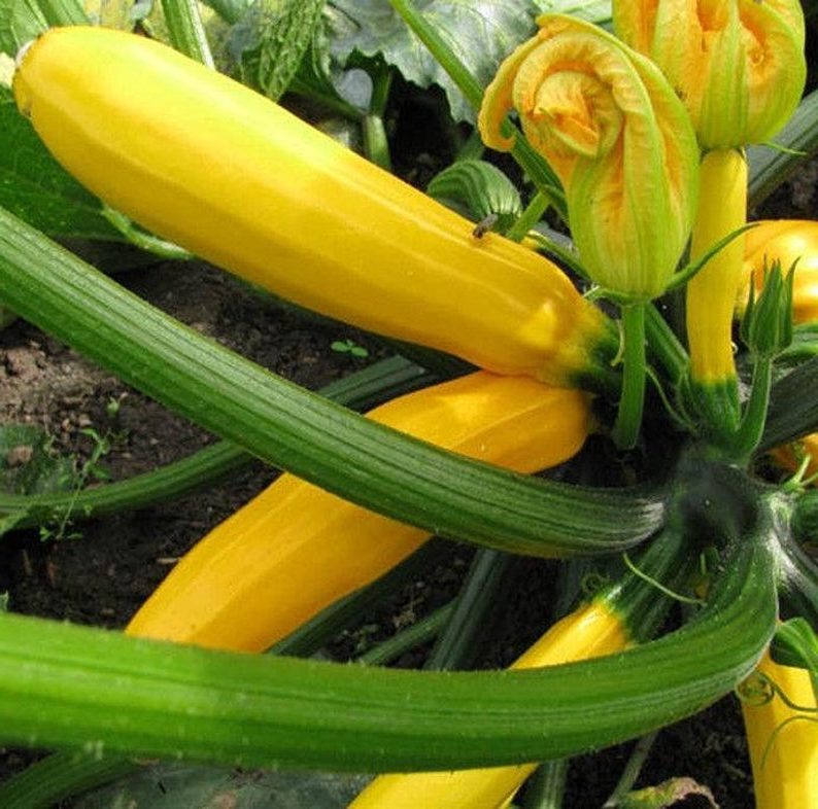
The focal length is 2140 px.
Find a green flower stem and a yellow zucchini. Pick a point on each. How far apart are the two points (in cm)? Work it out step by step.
Green flower stem: pixel (632, 378), depth ≈ 67.7 cm
Yellow zucchini: pixel (298, 207), depth ≈ 66.7 cm
Offset across the image ≈ 11.8 cm
Depth offset = 67.7 − 66.7 = 1.0 cm
Total distance = √(offset across the image² + depth offset²) = √(11.8² + 1.0²) = 11.8 cm
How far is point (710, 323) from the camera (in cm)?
67.5
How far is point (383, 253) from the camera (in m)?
0.677
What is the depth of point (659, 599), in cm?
68.7
